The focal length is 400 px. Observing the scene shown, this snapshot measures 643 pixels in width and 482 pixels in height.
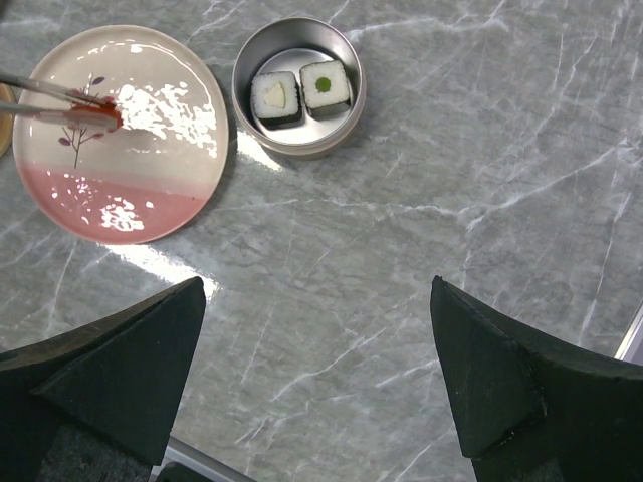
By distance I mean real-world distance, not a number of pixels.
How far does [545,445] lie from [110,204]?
40.4 centimetres

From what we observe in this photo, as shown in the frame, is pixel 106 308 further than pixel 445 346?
Yes

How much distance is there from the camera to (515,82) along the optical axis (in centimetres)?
38.1

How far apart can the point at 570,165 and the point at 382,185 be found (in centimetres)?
18.4

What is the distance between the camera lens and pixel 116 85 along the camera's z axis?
379 mm

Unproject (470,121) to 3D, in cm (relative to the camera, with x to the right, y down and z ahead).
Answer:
(13.8, -11.4, 38.1)

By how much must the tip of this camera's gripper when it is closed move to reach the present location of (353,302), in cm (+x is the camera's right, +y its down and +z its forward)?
(2.9, 4.4, 23.5)

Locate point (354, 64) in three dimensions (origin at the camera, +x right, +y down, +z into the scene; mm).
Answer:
(22, -149, 337)

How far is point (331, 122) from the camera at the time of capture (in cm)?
37.6

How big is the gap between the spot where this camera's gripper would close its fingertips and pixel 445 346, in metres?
0.051

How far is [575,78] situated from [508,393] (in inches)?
15.95

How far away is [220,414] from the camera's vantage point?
38.7cm

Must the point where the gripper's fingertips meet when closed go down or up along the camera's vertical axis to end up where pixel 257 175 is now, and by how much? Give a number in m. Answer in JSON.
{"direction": "up", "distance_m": 0.080}

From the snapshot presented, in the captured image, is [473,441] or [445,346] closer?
[473,441]

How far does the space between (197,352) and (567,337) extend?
14.23 inches

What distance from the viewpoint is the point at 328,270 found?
1.260 feet

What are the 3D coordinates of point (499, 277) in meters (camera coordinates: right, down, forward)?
(0.166, 0.038, 0.381)

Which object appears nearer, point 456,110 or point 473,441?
point 473,441

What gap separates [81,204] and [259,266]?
0.599 ft

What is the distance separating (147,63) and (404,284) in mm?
328

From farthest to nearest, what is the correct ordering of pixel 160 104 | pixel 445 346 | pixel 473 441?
1. pixel 160 104
2. pixel 445 346
3. pixel 473 441

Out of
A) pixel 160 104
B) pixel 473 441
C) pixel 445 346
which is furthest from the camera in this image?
pixel 160 104

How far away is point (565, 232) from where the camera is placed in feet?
1.247

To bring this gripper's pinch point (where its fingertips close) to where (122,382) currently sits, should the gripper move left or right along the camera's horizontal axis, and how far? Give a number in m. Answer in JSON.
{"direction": "left", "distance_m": 0.043}

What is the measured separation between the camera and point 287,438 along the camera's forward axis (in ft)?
1.265

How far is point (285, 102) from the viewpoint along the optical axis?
13.96 inches

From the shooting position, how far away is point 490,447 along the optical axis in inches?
3.64
